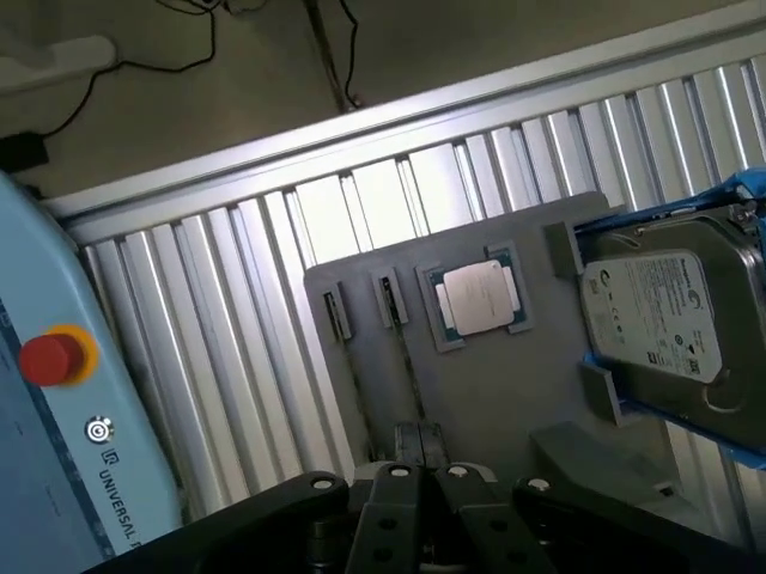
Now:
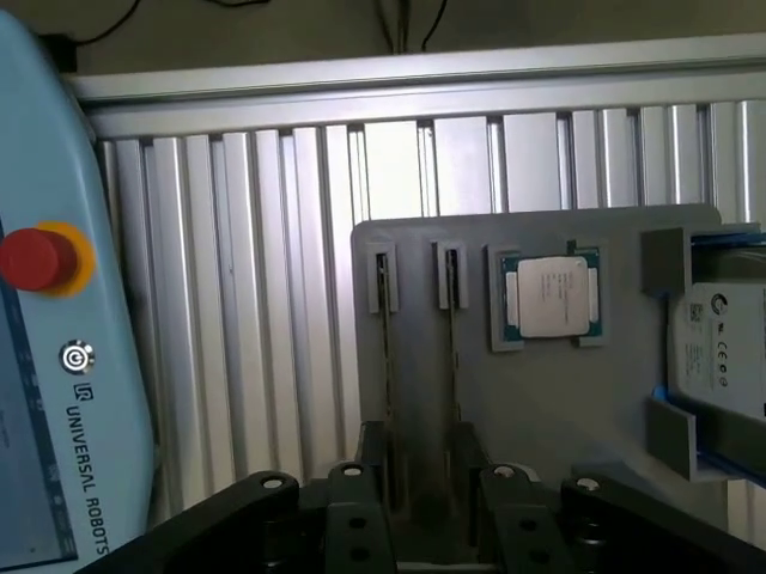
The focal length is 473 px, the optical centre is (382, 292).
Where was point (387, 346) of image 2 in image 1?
[351, 366]
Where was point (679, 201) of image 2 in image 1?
[571, 193]
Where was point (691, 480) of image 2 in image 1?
[618, 425]
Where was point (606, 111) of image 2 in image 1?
[493, 132]
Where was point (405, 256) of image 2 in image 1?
[351, 288]
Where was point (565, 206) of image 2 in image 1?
[477, 218]
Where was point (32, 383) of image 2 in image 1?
[67, 458]
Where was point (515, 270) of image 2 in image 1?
[442, 282]
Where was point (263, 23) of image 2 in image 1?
[211, 79]
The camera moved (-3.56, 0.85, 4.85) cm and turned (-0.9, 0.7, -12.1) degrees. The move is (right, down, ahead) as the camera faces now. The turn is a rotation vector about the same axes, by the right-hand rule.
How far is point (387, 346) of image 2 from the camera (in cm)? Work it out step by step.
Same point in image 1: (351, 366)
Lens distortion: small
With the camera's turn undone = (351, 366) rotated by (0.9, -0.7, 12.1) degrees = (331, 350)
Disparity in x = 331 - 387 = -56 px
Pixels from centre = 331 - 382 = -51 px
Depth = (focal length * move right - pixels from centre * move ahead) / disparity = (473 * (-3.56) - (-51) * 4.85) / (-56) = (-1683.88 - (-247.35)) / (-56) = -1436.53 / (-56) = 25.7 cm
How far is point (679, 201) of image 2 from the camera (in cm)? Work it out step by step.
Same point in image 1: (571, 193)
Lens distortion: small
With the camera's turn undone = (571, 193) rotated by (0.9, -0.7, 12.1) degrees = (582, 227)
Disparity in x = 582 - 679 = -97 px
Pixels from centre = 582 - 382 = 200 px
Depth = (focal length * move right - pixels from centre * move ahead) / disparity = (473 * (-3.56) - 200 * 4.85) / (-97) = (-1683.88 - 970) / (-97) = -2653.88 / (-97) = 27.4 cm
